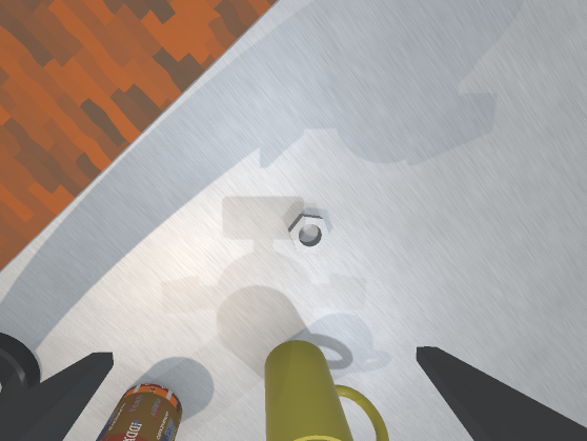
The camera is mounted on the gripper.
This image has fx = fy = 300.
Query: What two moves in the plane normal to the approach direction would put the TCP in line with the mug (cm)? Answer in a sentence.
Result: Lining the jaws up with the mug requires a translation of 3.4cm to the right and 10.4cm down.
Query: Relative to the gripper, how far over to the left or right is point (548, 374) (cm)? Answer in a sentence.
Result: Measured left/right from the fingertips, point (548, 374) sits 30.4cm to the right.
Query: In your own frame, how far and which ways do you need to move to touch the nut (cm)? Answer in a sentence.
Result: To land the fingertips on the nut, translate the gripper 4.8cm to the right, 0.4cm up and 17.0cm forward.
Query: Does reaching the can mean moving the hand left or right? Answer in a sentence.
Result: To reach the can, the hand has to go left.
